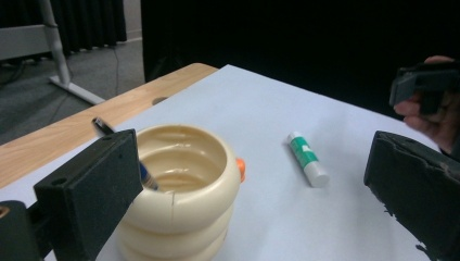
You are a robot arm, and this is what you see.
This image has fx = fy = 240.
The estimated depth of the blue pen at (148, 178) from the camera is 16.8 centimetres.
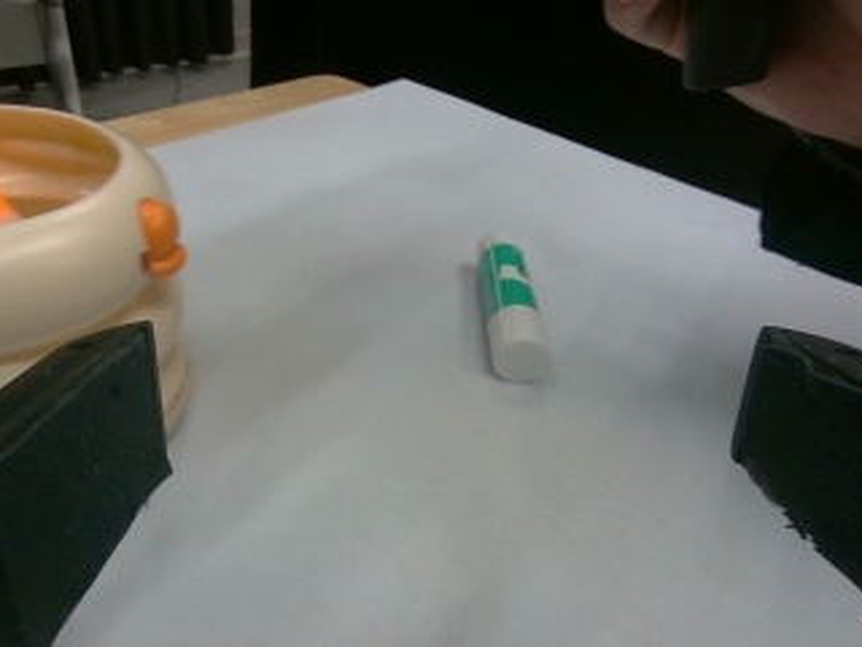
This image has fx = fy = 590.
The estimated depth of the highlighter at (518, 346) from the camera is 25.5 centimetres.
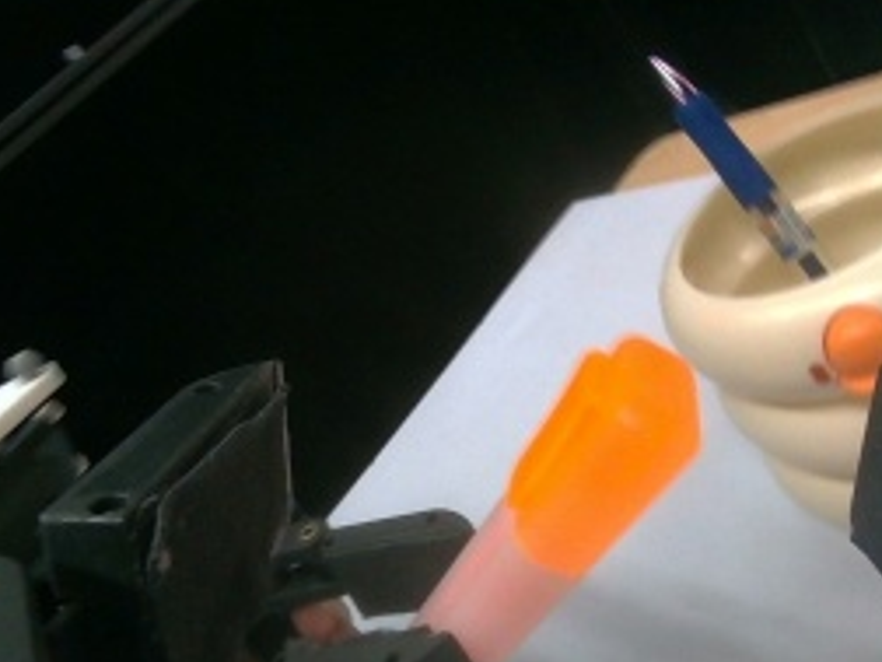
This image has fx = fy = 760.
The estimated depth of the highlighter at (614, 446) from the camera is 11.5 centimetres.
